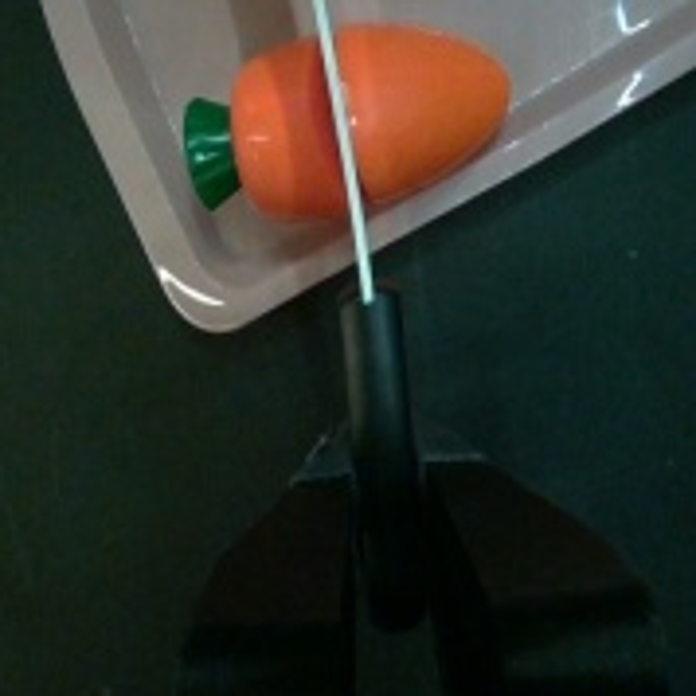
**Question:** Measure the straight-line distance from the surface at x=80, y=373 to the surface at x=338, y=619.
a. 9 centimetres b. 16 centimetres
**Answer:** b

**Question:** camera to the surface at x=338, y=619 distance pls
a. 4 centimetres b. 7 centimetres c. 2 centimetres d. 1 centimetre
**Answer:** b

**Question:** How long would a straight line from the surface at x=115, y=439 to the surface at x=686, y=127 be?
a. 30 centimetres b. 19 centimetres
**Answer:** b

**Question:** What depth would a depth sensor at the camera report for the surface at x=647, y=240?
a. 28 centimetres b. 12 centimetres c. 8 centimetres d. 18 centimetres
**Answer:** d

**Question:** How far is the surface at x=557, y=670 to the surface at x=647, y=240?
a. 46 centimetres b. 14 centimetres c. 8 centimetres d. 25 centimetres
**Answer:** b

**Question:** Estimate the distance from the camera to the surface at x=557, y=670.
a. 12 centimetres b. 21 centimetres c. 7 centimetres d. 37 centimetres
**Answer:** c

